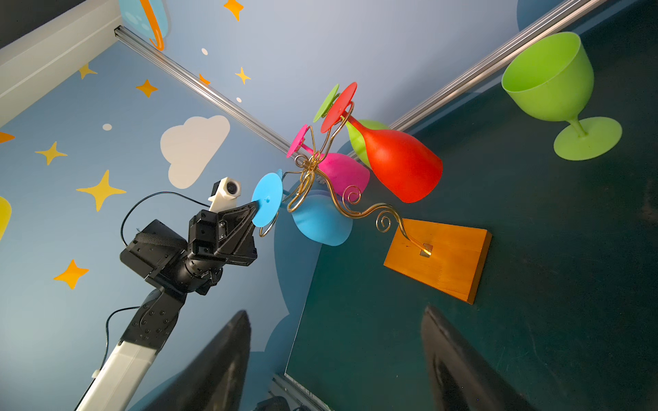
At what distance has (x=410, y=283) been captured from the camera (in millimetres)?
498

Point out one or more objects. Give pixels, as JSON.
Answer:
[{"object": "green glass", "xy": [556, 93]}, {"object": "wine glass rack", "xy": [437, 256]}]

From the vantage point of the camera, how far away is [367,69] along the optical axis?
649mm

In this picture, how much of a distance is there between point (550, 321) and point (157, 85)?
1133 millimetres

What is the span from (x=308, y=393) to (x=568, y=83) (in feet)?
2.513

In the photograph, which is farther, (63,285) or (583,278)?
(63,285)

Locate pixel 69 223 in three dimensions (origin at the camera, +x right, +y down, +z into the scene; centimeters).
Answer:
(-67.8, 8.5, 59.8)

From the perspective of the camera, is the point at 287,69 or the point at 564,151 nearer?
the point at 564,151

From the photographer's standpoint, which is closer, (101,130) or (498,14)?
(498,14)

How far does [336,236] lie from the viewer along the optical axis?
1.538 ft

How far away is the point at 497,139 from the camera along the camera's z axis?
0.492 metres

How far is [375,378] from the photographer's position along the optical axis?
0.461 metres

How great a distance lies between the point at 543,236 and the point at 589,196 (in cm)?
7.7

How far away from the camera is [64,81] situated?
668mm

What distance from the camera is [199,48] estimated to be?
29.37 inches

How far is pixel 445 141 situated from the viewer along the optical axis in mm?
621

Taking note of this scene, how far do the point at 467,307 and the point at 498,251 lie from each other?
0.101 meters

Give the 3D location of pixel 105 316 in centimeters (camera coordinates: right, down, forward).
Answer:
(-57.6, 30.5, 59.1)
